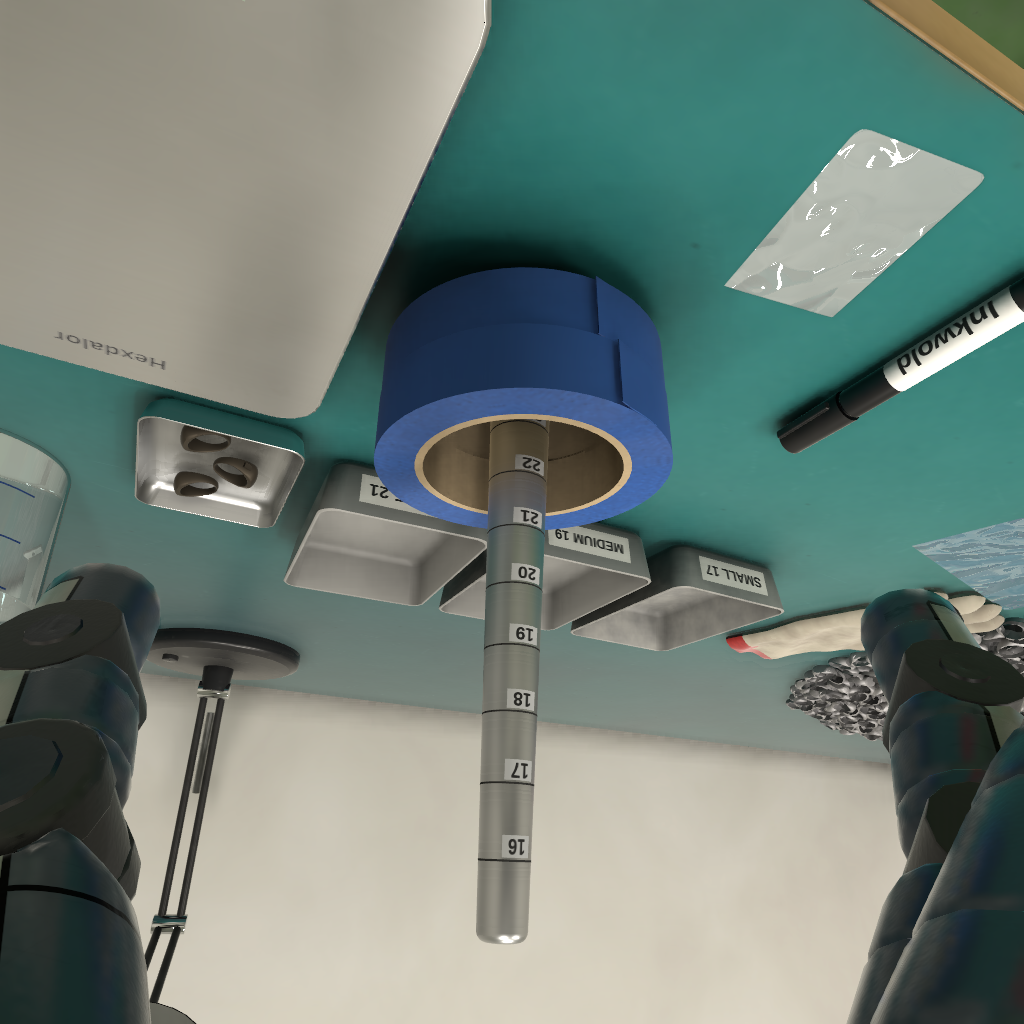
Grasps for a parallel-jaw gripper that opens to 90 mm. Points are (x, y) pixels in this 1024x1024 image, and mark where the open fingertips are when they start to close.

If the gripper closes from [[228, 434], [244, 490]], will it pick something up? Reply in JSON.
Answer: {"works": false, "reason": "blocked"}

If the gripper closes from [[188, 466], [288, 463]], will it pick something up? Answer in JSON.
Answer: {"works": false, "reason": "blocked"}

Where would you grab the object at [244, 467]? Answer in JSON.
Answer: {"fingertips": [[200, 456], [270, 472]]}

